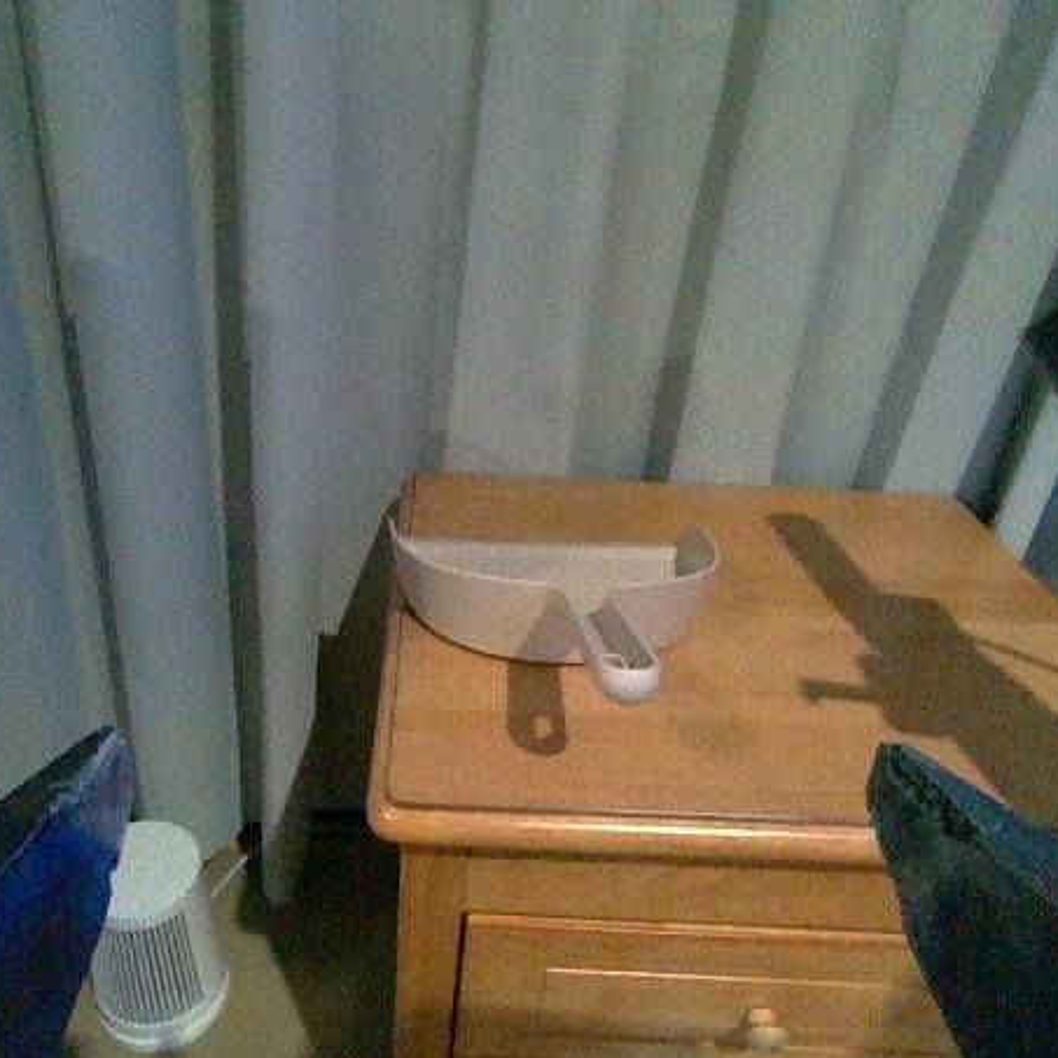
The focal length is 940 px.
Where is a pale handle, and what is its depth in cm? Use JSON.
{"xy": [760, 1021], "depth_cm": 57.6}
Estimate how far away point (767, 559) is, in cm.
71.6
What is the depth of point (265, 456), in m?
0.73
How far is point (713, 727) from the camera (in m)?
0.55
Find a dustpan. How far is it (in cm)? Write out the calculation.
Location: (526, 601)
Endpoints: (416, 613), (694, 615)
Size in the image = √((694 − 416)² + (615 − 613)²) = 278 px
Actual size ≈ 17.8 cm
Depth = focal length × actual size / size in the image = 940 × 17.8 / 278 = 60.2 cm
